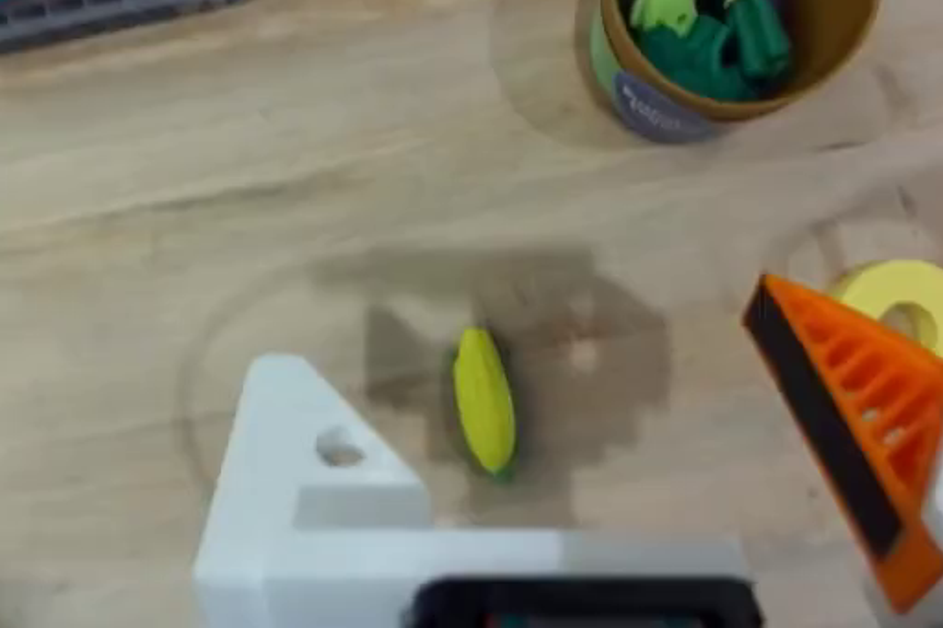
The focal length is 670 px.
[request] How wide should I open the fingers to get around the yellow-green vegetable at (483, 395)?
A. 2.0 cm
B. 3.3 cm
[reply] B.
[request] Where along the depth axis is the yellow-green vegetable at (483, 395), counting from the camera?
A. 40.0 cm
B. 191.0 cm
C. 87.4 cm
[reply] A.
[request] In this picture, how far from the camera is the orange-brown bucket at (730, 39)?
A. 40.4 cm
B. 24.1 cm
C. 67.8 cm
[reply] A.
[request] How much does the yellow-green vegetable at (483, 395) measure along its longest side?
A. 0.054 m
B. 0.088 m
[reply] B.
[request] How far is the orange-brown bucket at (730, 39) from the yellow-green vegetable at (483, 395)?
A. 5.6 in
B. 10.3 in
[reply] B.
